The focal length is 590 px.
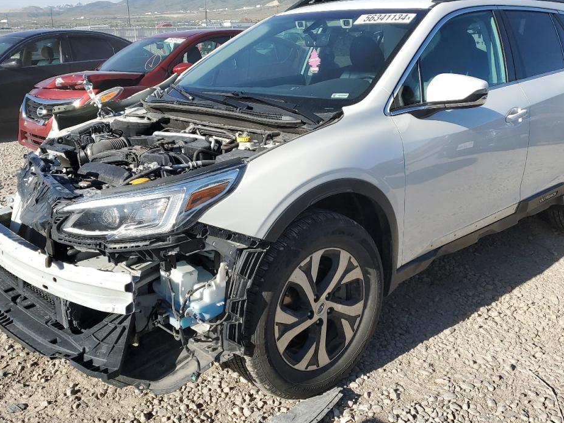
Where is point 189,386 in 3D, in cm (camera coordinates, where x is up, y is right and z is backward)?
(-90, -48, -307)

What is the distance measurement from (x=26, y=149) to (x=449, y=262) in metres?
6.34

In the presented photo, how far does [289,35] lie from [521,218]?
6.67ft

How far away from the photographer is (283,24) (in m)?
4.10

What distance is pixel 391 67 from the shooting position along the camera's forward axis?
3.16m

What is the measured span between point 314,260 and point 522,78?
2094mm

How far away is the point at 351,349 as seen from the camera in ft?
9.98

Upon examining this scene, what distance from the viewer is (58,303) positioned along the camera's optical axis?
9.03ft

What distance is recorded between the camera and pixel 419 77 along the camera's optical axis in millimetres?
3239

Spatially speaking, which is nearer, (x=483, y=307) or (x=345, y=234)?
(x=345, y=234)

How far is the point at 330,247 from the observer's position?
2786mm

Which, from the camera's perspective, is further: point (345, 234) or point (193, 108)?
point (193, 108)

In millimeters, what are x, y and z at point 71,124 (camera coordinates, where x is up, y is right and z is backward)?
(727, -1756, -4929)

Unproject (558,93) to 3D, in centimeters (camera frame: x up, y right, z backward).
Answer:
(81, 188, -406)

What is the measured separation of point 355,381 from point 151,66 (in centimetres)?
601

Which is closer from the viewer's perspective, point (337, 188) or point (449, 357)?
point (337, 188)

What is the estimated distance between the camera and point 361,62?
332 centimetres

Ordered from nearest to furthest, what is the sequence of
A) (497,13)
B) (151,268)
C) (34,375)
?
(151,268) < (34,375) < (497,13)

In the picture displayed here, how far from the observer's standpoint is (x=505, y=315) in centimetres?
381

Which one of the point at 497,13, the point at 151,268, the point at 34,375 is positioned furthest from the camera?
the point at 497,13

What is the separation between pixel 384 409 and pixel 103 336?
54.0 inches

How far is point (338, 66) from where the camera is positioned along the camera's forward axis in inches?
135

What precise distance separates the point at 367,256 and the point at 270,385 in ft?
2.58
